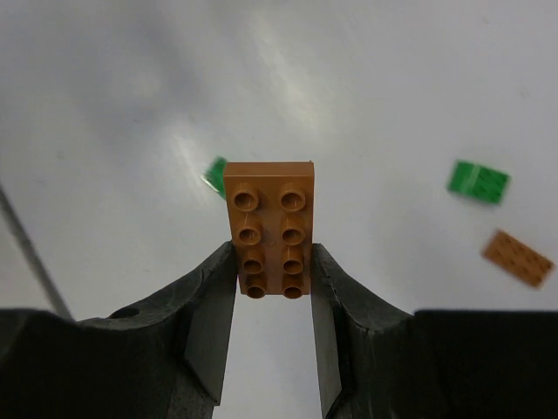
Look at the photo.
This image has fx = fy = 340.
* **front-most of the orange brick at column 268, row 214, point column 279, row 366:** The orange brick at column 268, row 214
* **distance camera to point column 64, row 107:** 388 mm
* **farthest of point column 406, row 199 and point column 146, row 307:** Point column 406, row 199
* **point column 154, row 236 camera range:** 388 mm
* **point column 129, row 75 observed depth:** 379 mm
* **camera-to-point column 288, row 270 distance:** 135 mm
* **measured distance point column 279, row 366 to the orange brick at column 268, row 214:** 313 mm
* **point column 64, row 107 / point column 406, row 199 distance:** 395 mm
